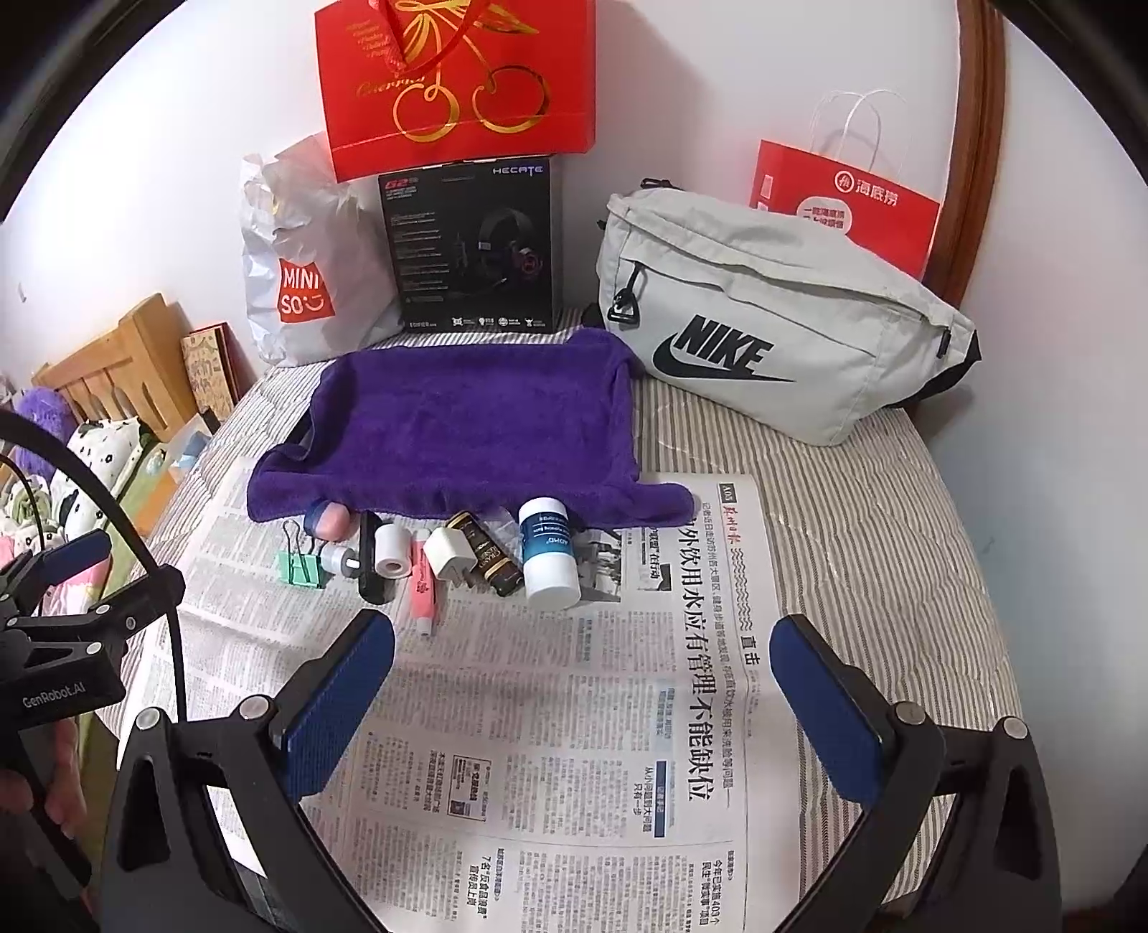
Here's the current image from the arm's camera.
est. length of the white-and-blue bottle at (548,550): 82 millimeters
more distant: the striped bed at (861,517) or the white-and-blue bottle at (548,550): the striped bed
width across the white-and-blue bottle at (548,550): 36 millimeters
